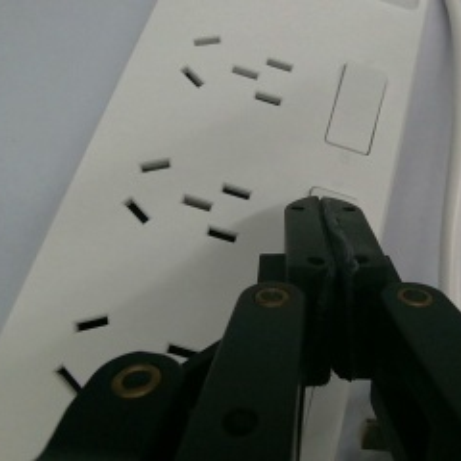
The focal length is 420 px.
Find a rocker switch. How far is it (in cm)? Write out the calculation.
Pixel: (354, 108)
Endpoints: (335, 102), (378, 113)
Apparent size = sqrt((378 - 335)^2 + (113 - 102)^2) = 44 px
Actual size: about 1.4 cm
Distance from the camera = focal length * actual size / apparent size = 420 * 1.4 / 44 = 13.4 cm
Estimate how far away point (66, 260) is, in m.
0.105
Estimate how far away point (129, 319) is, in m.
0.103
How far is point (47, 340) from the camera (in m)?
0.100
